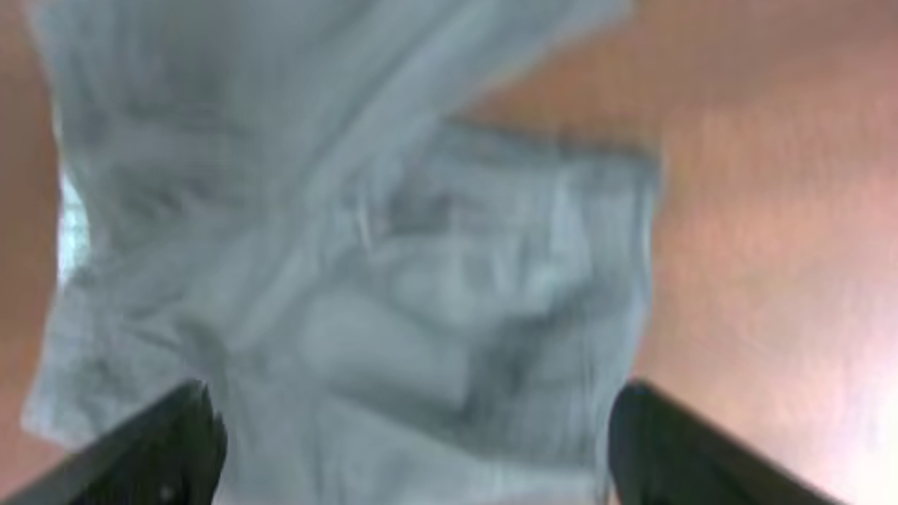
Query: The shorts at (346, 215) sits on which side of the fingers, left or right?
Result: Left.
Query: The shorts at (346, 215) — how far ahead of the fingertips along the approach axis (cm)?
Result: Around 31.1 cm.
